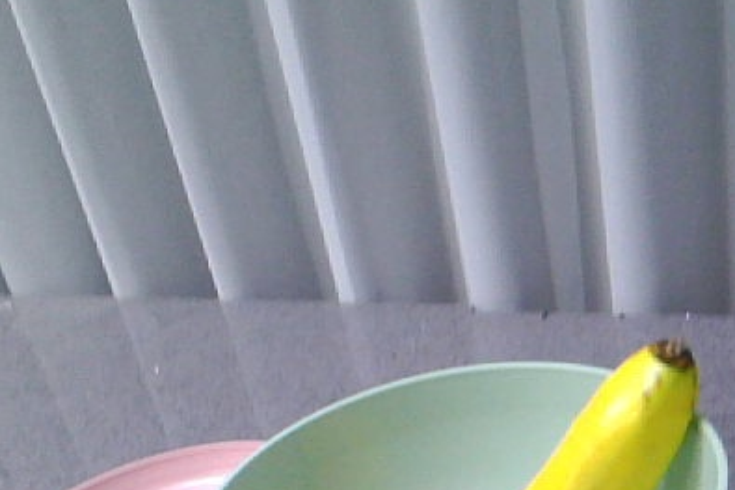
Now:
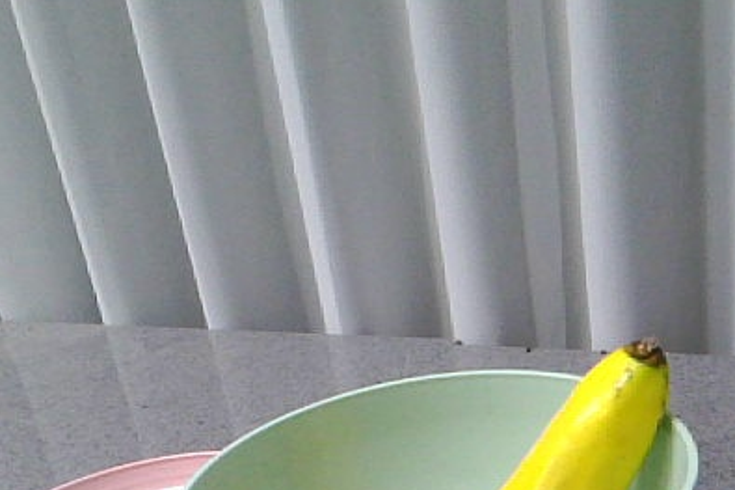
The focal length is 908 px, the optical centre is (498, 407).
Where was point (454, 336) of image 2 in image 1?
[469, 300]
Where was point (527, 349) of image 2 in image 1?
[544, 313]
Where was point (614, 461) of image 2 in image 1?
[640, 467]
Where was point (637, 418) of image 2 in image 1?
[666, 423]
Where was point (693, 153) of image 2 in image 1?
[710, 107]
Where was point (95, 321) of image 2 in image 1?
[106, 292]
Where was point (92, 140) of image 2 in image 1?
[89, 111]
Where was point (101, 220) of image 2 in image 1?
[104, 192]
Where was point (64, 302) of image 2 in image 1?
[72, 270]
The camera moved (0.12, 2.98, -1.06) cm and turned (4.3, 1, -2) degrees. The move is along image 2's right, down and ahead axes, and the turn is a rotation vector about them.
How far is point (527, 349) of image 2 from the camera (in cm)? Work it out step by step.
Match in image 1: (544, 313)
Lens distortion: small
With the camera's turn undone = (544, 313) rotated by (-4.3, -1, 2) degrees = (530, 383)
Disparity in y = 383 − 349 = 34 px
Pixels from centre = 383 − 407 = -24 px
Depth = (focal length × move down − pixels from centre × move ahead) ÷ disparity = (908 × 2.98 − (-24) × (-1.06)) ÷ 34 = (2705.84 − 25.44) ÷ 34 = 2680.4 ÷ 34 = 78.8 cm
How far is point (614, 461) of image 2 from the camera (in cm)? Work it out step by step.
Match in image 1: (640, 467)
Lens distortion: small
With the camera's turn undone = (640, 467) rotated by (-4.3, -1, 2) degrees = (621, 540)
Disparity in y = 540 − 461 = 79 px
Pixels from centre = 540 − 407 = 133 px
Depth = (focal length × move down − pixels from centre × move ahead) ÷ disparity = (908 × 2.98 − 133 × (-1.06)) ÷ 79 = (2705.84 − (-140.98)) ÷ 79 = 2846.82 ÷ 79 = 36.0 cm
